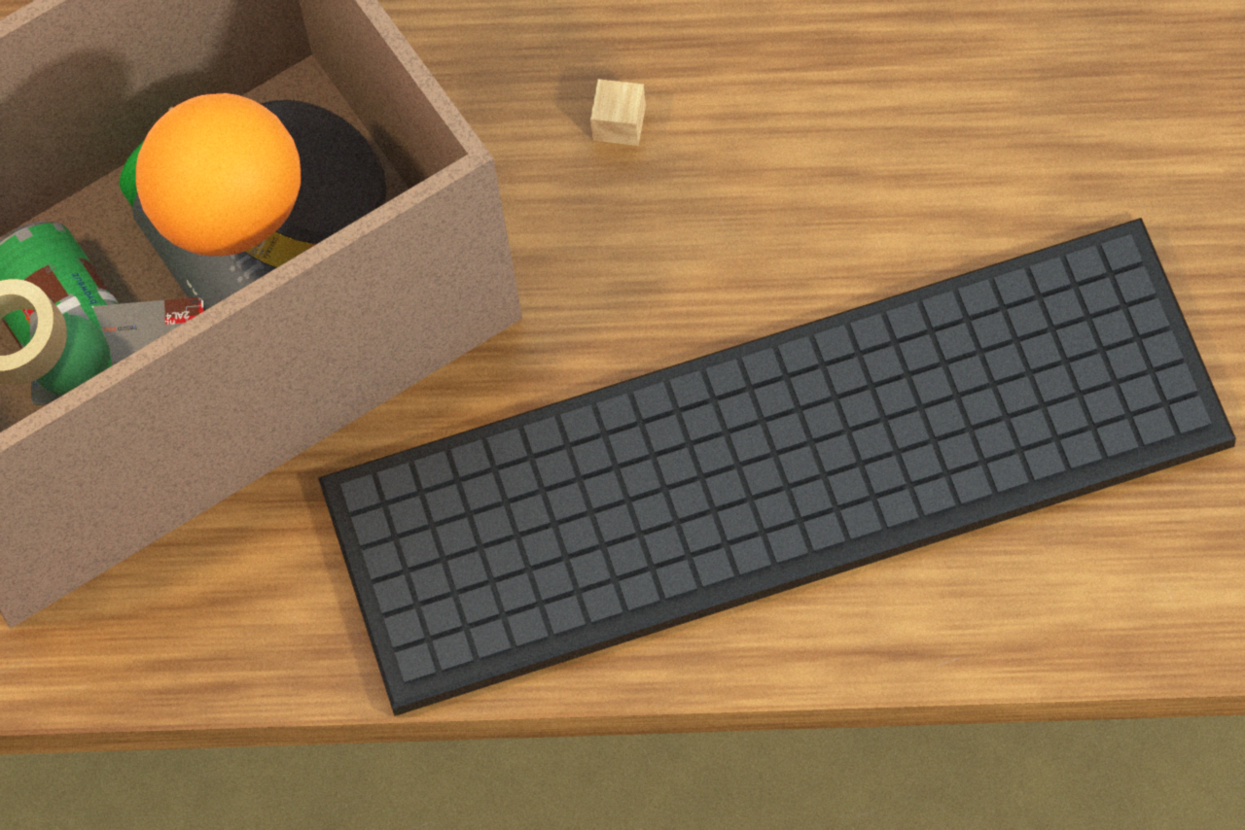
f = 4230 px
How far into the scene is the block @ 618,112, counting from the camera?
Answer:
Roughly 2.16m
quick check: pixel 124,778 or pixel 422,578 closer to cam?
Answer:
Pixel 422,578
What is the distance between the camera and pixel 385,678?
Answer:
Roughly 2.05m
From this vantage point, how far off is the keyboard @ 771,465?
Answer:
Roughly 2.08m
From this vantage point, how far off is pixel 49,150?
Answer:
Roughly 2.14m
